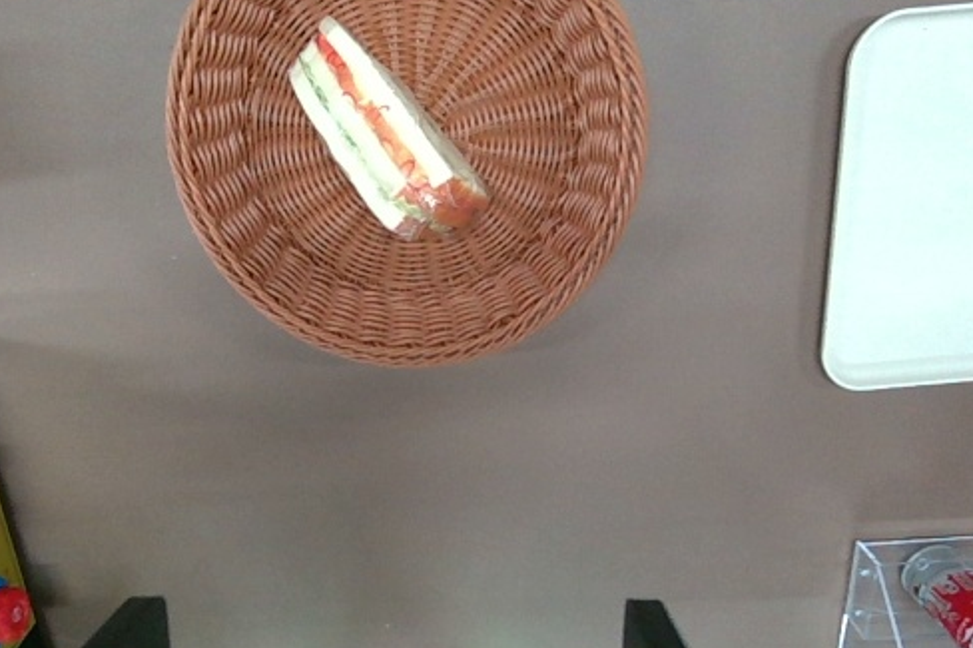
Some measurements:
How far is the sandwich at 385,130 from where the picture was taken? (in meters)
About 0.42 m
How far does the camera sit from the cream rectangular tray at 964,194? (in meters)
About 0.54 m
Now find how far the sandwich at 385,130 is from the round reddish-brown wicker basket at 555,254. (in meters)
About 0.15 m
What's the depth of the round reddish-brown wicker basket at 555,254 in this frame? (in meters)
About 0.52 m
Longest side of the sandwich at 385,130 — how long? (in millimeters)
About 144 mm
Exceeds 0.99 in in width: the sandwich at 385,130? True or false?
True
